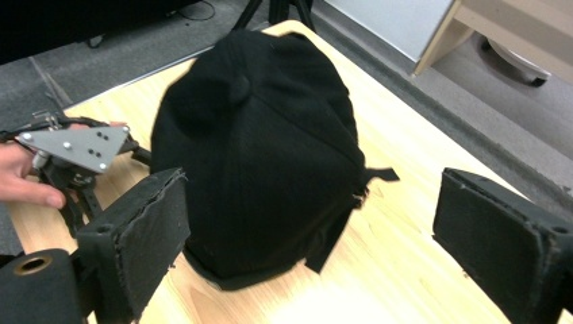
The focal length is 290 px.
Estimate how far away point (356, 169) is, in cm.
20.3
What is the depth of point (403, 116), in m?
0.527
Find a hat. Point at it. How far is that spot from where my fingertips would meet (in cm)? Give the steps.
Where the fingertips would meet: pixel (309, 178), depth: about 11.2 cm
Hat: pixel (256, 126), depth: about 16.2 cm
Ahead = object depth - fingertip depth = 16.2 - 11.2 = 5.0 cm
Right of the fingertips: about -2.5 cm
Down from the fingertips: about -2.6 cm
Distance = sqrt(ahead^2 + right^2 + down^2) = sqrt(5.0^2 + (-2.5)^2 + (-2.6)^2) = 6.2 cm
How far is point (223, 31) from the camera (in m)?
1.550
